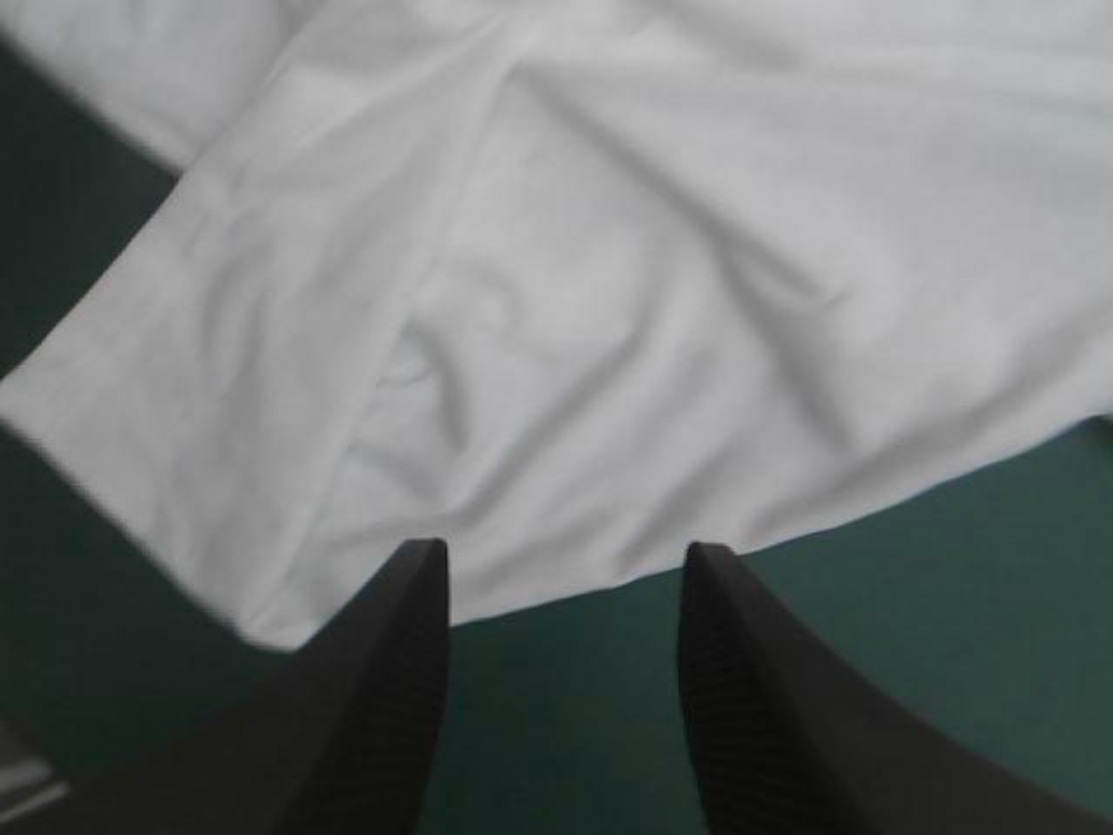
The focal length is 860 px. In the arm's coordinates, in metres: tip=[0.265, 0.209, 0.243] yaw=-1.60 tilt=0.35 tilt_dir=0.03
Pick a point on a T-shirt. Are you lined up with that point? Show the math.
T-shirt: pixel (663, 294)
Going straight down, the gripper lands at: (566, 472)
Offset right in the image ≈ 0.029 m
Offset up in the image ≈ 0.057 m
Image right, in the arm's axes = (cos(yaw), sin(yaw)) = (cos(-1.60), sin(-1.60)) = (-0.029, -1.000)
Image up, in the arm's axes = (-sin(yaw), cos(yaw)) = (1.000, -0.029)
Move = offset right × image right + offset up × image up = 0.029 × (-0.029, -1.000) + 0.057 × (1.000, -0.029) = (0.056, -0.031) m
Target = tip + move = (0.265, 0.209) + (0.056, -0.031) = (0.321, 0.178) m
Length of the move = √(0.056² + (-0.031)²) = 0.064 m
Lined up (within 0.02 m)? 0.064 ≥ 0.02, so no
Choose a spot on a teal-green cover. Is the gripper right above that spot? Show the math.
Teal-green cover: pixel (906, 574)
Going straight down, the gripper lands at: (566, 472)
Offset right in the image ≈ 0.108 m
Offset up in the image ≈ -0.030 m
Image right, in the arm's axes = (cos(yaw), sin(yaw)) = (cos(-1.60), sin(-1.60)) = (-0.029, -1.000)
Image up, in the arm's axes = (-sin(yaw), cos(yaw)) = (1.000, -0.029)
Move = offset right × image right + offset up × image up = 0.108 × (-0.029, -1.000) + (-0.030) × (1.000, -0.029) = (-0.033, -0.107) m
Target = tip + move = (0.265, 0.209) + (-0.033, -0.107) = (0.232, 0.102) m
Length of the move = √((-0.033)² + (-0.107)²) = 0.112 m
Lined up (within 0.02 m)? 0.112 ≥ 0.02, so no
